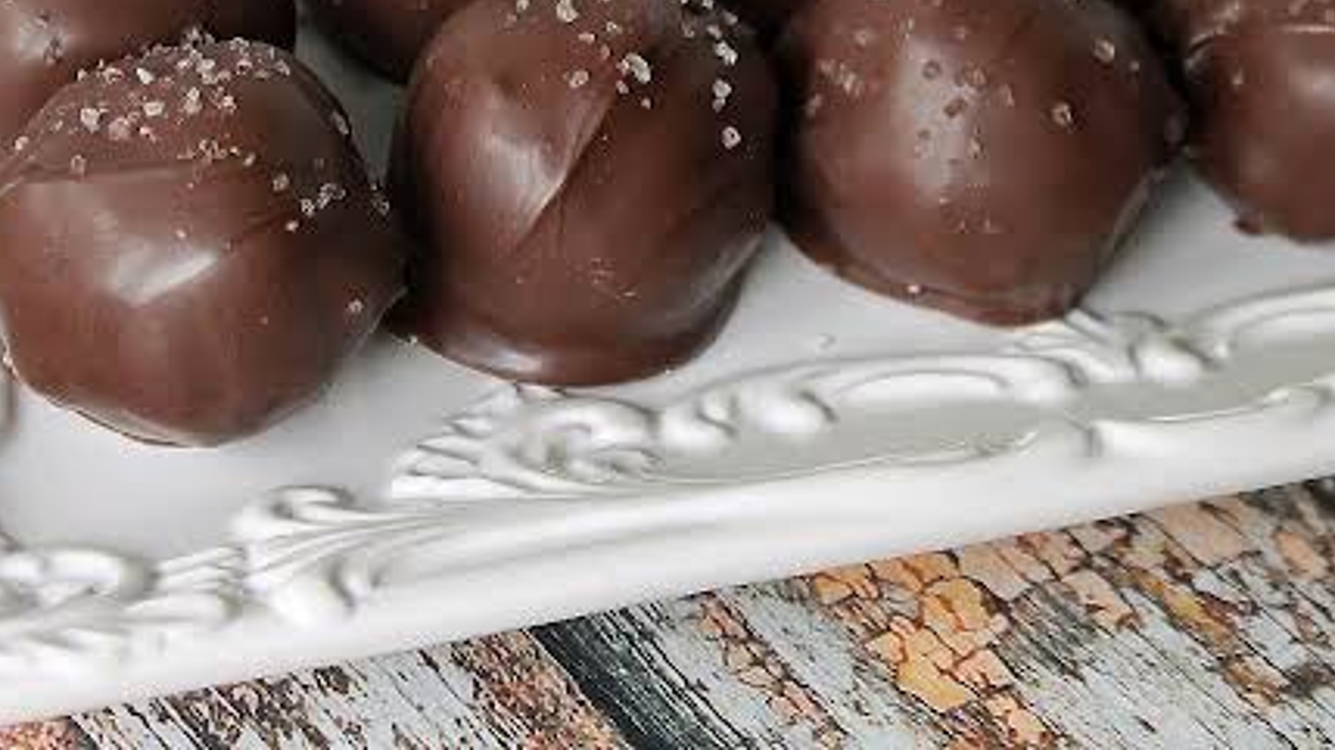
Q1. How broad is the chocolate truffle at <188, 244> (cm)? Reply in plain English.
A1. The chocolate truffle at <188, 244> is approximately 3.1 centimeters in width.

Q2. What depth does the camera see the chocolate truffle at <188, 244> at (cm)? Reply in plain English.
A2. Looking through the camera, the chocolate truffle at <188, 244> is about 35.2 centimeters away.

